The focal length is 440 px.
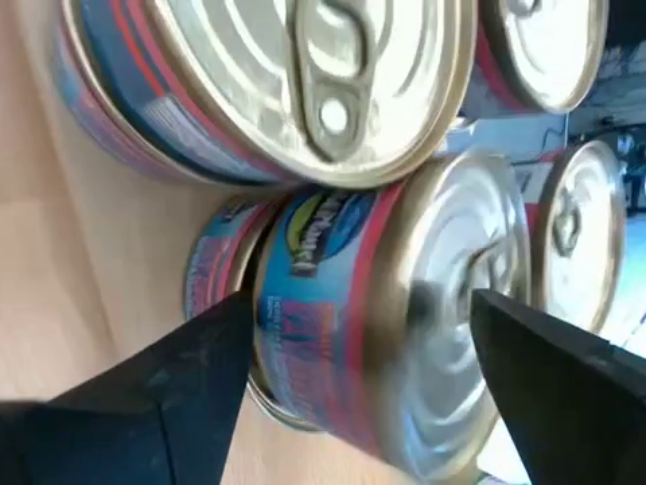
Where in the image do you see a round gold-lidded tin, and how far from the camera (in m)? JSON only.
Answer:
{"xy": [384, 324], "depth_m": 0.095}

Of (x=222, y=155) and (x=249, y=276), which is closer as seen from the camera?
(x=222, y=155)

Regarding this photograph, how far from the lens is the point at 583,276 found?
0.570 ft

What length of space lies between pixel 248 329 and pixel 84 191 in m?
0.11

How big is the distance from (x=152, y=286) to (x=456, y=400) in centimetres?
10.1

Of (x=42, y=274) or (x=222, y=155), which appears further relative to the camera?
(x=42, y=274)

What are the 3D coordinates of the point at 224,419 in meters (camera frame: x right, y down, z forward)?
(-0.020, 0.035, 0.086)

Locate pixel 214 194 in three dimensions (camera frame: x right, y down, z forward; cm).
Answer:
(-3.8, -1.7, 15.5)

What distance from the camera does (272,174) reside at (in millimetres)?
88

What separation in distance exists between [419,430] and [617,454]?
0.05 meters

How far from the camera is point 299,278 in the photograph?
108 mm

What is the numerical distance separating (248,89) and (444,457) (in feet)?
0.32

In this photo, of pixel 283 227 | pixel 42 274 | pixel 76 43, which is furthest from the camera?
pixel 42 274

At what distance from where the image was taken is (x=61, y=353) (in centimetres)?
16.9

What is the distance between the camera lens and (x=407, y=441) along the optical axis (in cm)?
10.0

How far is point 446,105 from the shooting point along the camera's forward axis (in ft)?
0.35

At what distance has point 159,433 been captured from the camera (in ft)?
0.20

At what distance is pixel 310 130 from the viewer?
80mm
